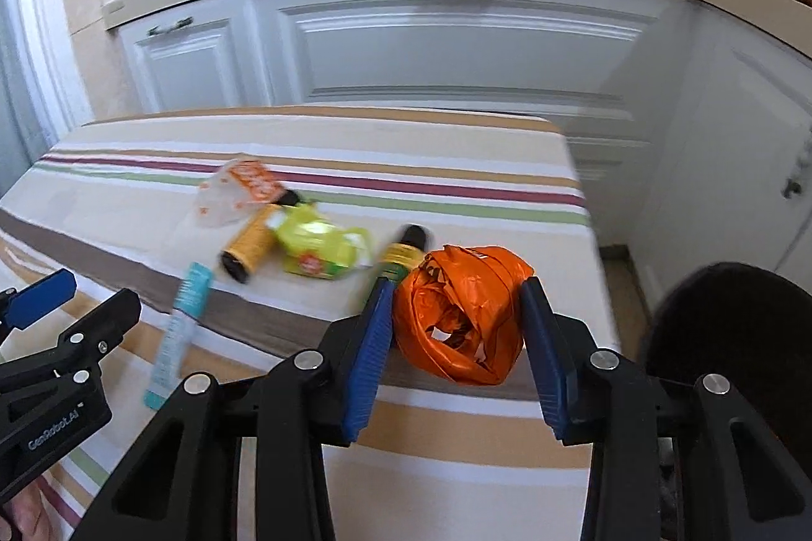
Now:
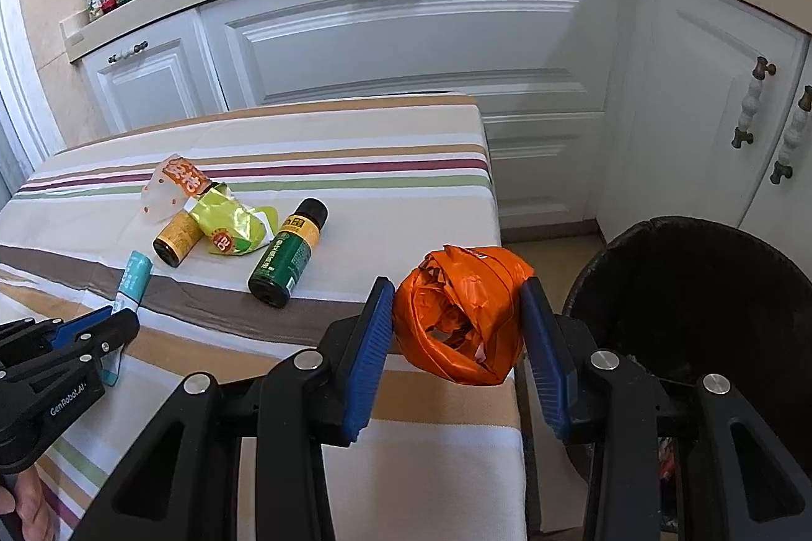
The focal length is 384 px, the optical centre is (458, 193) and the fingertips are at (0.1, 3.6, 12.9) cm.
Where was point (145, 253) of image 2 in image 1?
[206, 264]
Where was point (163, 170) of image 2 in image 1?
[229, 170]
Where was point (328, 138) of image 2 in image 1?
[410, 152]
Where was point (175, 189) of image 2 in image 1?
[241, 192]
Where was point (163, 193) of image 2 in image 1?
[226, 195]
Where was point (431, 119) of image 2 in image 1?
[521, 145]
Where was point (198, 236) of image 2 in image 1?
[273, 252]
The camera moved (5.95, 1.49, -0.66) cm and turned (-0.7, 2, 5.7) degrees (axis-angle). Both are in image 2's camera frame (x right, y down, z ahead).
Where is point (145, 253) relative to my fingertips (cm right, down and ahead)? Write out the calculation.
Same point in image 1: (206, 264)
Lens distortion: too large to triangulate
Estimated depth: about 21.0 cm
Right of the camera: about -23.0 cm
Down from the camera: about 4.4 cm
From the fingertips = (right, down, depth) - fingertips = (-23.0, 4.4, 21.0) - (0.1, 3.6, 12.9) = (-23.1, 0.8, 8.1) cm
Between the fingers? no
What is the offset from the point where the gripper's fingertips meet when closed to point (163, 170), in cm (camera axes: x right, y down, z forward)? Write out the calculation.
Same point in image 1: (229, 170)
Lens distortion: too large to triangulate
Estimated depth: about 22.8 cm
Right of the camera: about -22.5 cm
Down from the camera: about -1.7 cm
From the fingertips = (right, down, depth) - fingertips = (-22.5, -1.7, 22.8) - (0.1, 3.6, 12.9) = (-22.6, -5.3, 9.9) cm
Between the fingers? no
